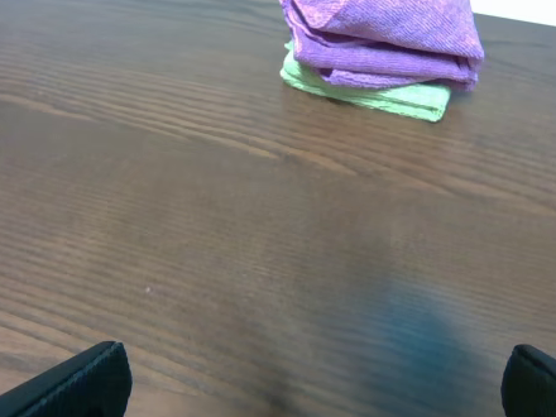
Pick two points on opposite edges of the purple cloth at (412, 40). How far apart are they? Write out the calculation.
Actual span ≈ 14.6 cm
Edge pixels: (293, 40), (478, 40)
Span in pixels = 478 - 293 = 185 px
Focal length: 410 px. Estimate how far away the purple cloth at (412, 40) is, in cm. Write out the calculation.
Distance from the camera = focal length · actual span / span in pixels = 410 · 14.6 / 185 = 32.4 cm
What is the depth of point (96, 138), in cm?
32.2
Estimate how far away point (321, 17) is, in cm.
30.2
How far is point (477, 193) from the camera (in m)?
0.31
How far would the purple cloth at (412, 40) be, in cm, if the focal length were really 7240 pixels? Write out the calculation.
Distance from the camera = focal length · actual span / span in pixels = 7240 · 14.6 / 185 = 571.4 cm
